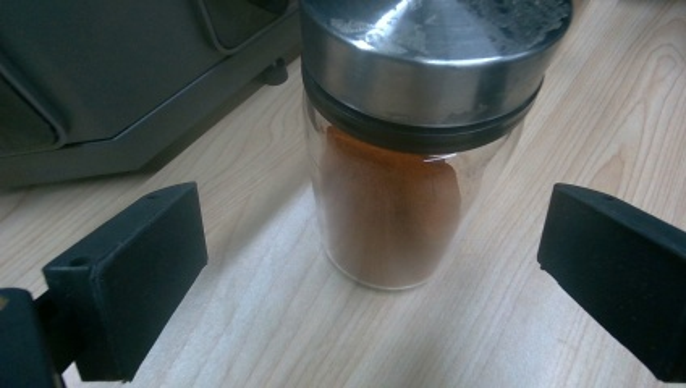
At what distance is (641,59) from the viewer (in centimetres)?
24.2

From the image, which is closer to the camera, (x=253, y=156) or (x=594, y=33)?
(x=253, y=156)

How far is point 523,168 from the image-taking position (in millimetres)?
190

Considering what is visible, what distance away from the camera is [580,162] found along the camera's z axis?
193 mm

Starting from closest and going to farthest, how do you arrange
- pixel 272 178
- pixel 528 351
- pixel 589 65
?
pixel 528 351
pixel 272 178
pixel 589 65

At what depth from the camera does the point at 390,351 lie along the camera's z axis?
0.140 metres

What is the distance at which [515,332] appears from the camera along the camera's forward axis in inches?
5.65

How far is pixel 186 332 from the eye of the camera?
0.473ft

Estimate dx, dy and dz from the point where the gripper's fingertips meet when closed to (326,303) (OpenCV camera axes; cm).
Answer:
(-1.7, 4.1, 3.9)

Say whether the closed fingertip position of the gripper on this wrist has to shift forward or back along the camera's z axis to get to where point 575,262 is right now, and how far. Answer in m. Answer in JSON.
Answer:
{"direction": "back", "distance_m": 0.034}

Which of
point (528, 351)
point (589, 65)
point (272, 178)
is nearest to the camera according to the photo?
point (528, 351)

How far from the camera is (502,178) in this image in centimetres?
18.7

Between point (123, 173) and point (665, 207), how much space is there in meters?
0.281

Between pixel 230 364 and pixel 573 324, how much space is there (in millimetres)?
141

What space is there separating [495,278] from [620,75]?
0.184m

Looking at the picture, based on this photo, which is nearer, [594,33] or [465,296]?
[465,296]

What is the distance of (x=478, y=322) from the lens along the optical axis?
0.478ft

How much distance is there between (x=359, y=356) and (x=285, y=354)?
0.098 ft

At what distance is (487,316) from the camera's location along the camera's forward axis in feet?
0.484

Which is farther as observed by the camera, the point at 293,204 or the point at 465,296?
the point at 293,204

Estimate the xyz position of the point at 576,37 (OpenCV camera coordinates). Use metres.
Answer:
(0.173, -0.114, 0.255)

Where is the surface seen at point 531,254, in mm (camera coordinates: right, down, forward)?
(89, 29, 163)

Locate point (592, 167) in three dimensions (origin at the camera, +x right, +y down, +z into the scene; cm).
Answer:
(13.8, -1.4, 19.1)

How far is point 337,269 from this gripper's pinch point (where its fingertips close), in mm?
56

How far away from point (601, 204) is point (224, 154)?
6.82 inches

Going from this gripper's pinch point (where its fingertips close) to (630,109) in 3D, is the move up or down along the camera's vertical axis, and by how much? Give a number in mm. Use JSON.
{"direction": "up", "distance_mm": 59}

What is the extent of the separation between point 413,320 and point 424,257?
40mm
